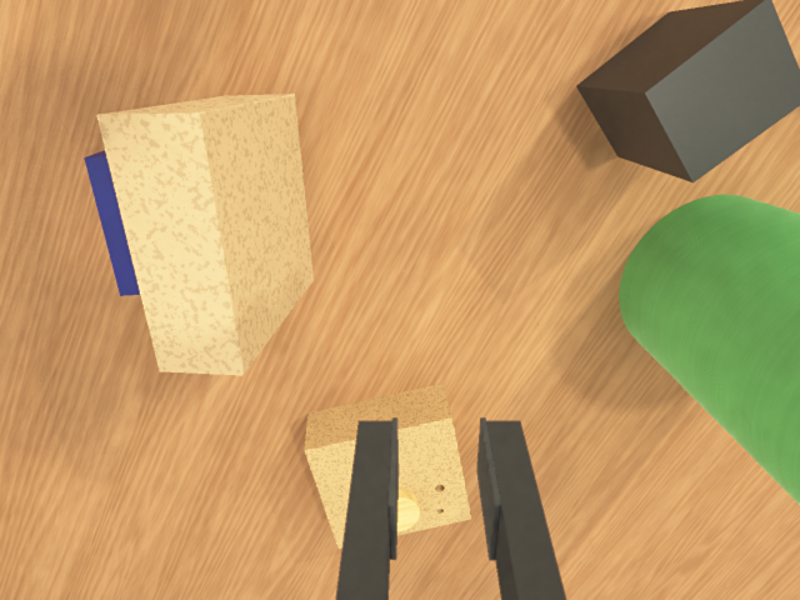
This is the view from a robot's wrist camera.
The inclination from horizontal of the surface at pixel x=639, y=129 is 90°.
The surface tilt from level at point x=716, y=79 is 0°.
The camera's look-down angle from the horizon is 66°.
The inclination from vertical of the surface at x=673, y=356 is 1°.
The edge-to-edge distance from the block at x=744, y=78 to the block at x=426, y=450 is 18.1 centimetres.
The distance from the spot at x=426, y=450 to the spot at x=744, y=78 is 25.7 centimetres.
